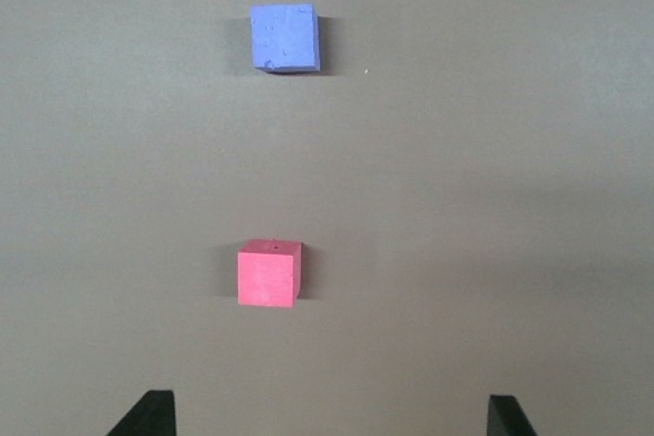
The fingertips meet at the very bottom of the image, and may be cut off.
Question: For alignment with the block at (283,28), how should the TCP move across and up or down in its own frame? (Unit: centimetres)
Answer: left: 7.0; up: 22.3

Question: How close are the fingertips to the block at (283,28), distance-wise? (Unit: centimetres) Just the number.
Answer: 44.3

